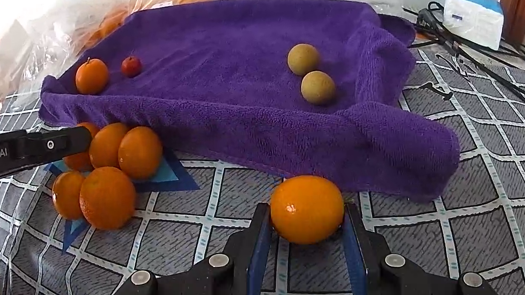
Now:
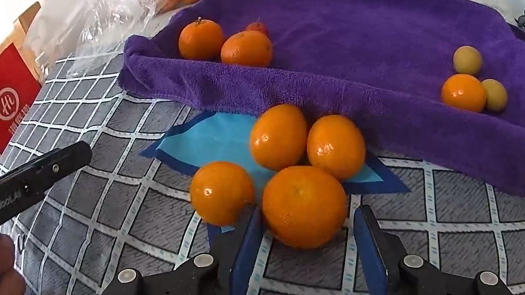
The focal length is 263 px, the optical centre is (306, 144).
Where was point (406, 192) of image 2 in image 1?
[195, 189]
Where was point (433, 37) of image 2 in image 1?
[289, 43]
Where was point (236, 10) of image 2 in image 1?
[130, 46]
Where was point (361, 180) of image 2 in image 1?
[161, 180]
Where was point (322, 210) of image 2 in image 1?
[104, 197]
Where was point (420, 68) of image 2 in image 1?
[253, 75]
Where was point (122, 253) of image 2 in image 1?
[23, 236]
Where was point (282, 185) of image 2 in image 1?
[88, 180]
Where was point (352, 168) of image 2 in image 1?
[141, 167]
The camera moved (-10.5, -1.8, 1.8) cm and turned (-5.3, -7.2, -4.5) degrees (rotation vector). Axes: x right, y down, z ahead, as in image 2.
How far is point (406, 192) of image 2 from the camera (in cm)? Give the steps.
In image 1: (195, 189)
Lens distortion: too large to triangulate
Depth by eye ≈ 13.8 cm
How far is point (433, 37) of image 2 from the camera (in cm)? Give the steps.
In image 1: (289, 43)
Lens distortion: too large to triangulate
Depth by eye ≈ 22.7 cm
